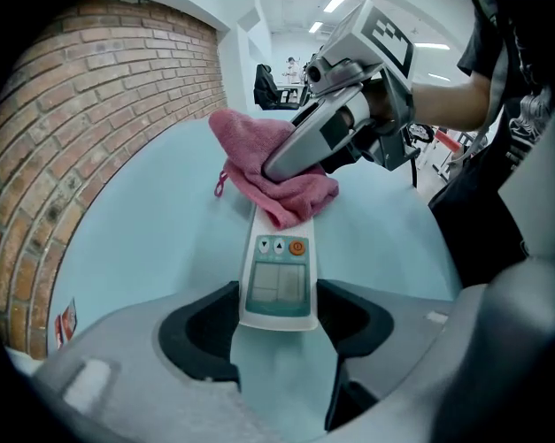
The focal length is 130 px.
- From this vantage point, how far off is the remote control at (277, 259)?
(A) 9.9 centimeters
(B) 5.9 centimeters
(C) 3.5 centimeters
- A
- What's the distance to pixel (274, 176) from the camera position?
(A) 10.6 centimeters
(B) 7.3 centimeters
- A
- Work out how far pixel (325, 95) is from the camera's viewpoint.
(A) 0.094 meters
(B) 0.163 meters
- A
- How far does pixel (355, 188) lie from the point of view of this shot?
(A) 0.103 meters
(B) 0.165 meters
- B
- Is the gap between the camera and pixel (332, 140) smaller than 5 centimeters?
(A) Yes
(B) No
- B
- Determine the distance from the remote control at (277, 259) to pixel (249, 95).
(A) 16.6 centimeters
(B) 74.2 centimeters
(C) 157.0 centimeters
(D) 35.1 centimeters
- C
